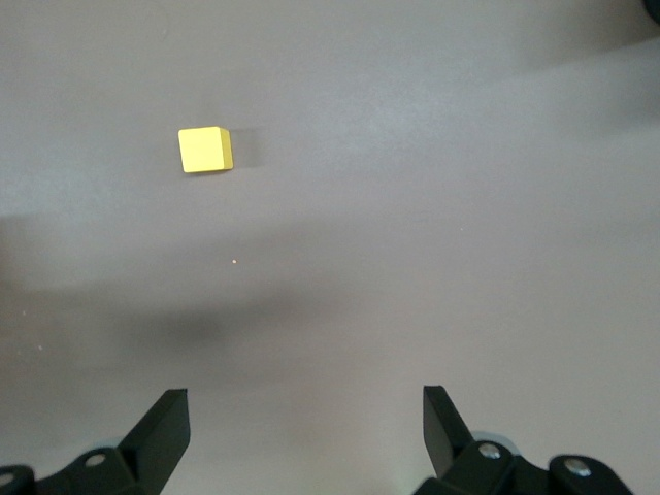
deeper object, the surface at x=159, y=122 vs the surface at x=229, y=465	surface at x=229, y=465
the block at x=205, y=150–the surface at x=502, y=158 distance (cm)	37.8
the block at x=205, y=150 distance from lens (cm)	47.2
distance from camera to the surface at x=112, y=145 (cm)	52.2
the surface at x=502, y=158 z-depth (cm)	52.3
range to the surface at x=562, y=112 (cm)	51.0
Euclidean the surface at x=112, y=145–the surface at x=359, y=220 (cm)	34.0
